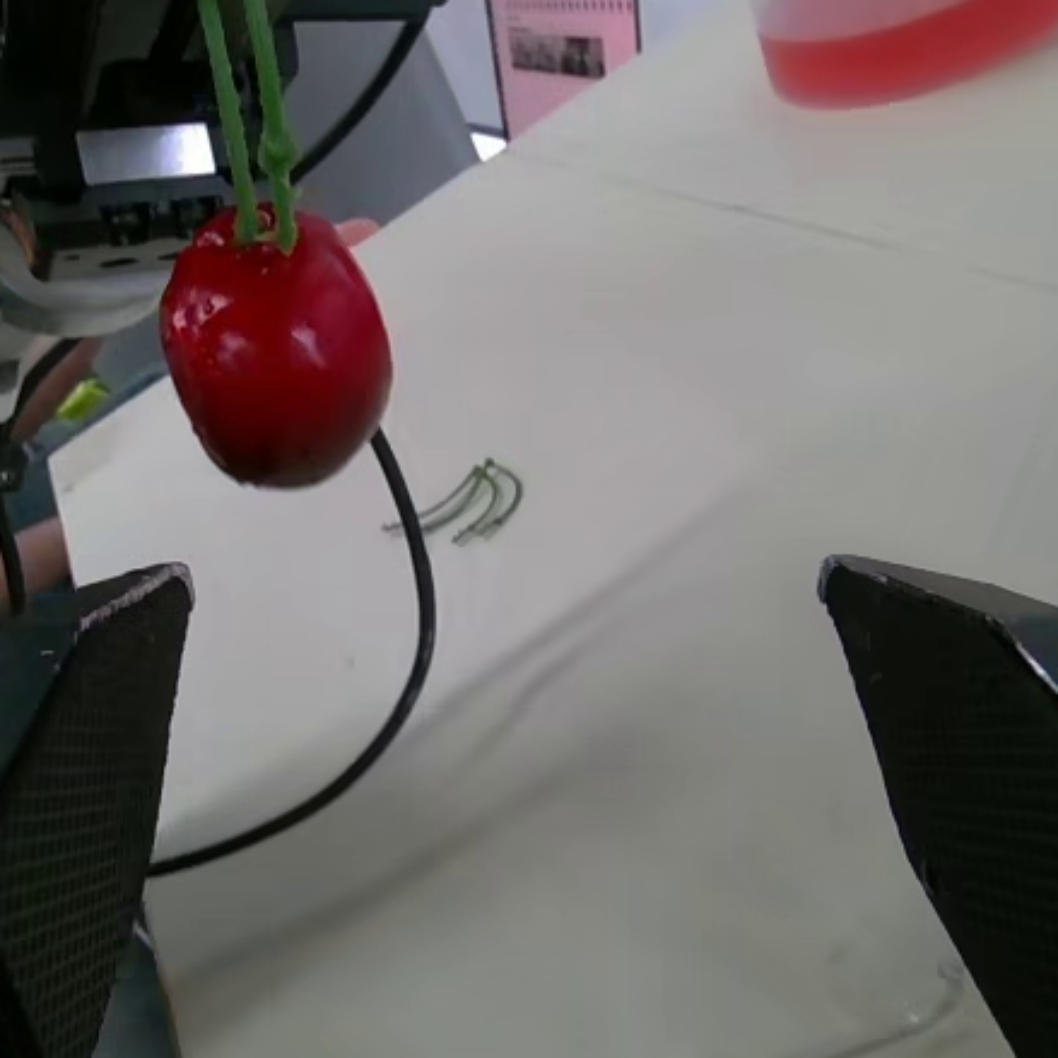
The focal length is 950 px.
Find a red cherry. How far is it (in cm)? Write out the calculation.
Pixel: (275, 348)
Edges: (223, 212), (329, 476)
Apparent size = √((329 - 223)² + (476 - 212)²) = 284 px
Actual size ≈ 3.3 cm
Depth = focal length · actual size / apparent size = 950 · 3.3 / 284 = 11.0 cm
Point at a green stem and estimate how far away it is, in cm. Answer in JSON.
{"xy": [222, 63], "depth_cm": 10.1}
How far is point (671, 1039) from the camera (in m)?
0.22
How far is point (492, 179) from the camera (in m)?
0.68
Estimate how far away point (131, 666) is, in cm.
8.2
